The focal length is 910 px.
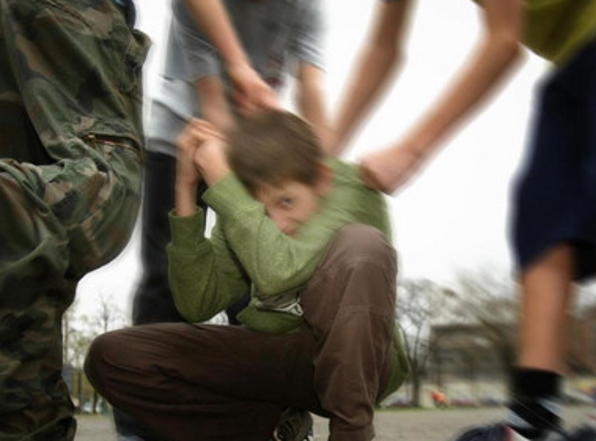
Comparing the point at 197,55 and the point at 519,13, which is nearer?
the point at 519,13

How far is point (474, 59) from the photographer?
2269 millimetres

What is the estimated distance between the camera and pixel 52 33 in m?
2.22

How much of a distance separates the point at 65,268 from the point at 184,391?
0.61 meters

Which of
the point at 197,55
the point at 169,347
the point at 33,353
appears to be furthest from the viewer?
the point at 197,55

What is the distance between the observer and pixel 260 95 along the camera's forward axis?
235cm

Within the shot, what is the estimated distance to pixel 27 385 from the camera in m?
2.04

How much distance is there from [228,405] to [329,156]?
759 mm

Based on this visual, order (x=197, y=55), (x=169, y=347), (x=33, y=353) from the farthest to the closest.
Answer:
1. (x=197, y=55)
2. (x=169, y=347)
3. (x=33, y=353)

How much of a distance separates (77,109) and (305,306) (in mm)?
747

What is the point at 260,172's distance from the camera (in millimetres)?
2440

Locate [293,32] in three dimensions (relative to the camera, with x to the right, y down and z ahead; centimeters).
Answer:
(-2, -69, 328)

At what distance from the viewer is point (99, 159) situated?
2.13 metres

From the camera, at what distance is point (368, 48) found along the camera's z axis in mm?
2888

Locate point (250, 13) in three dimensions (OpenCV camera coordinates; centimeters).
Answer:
(-17, -74, 321)

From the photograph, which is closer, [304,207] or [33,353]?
[33,353]

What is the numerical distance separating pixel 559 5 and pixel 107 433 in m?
5.08

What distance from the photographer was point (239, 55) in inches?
94.9

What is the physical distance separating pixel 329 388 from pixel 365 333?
16cm

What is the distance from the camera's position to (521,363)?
7.61ft

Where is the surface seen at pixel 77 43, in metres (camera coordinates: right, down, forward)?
(-0.55, -0.44, 2.22)

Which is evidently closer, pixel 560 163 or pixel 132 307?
pixel 560 163

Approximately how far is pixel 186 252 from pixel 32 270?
0.53 metres
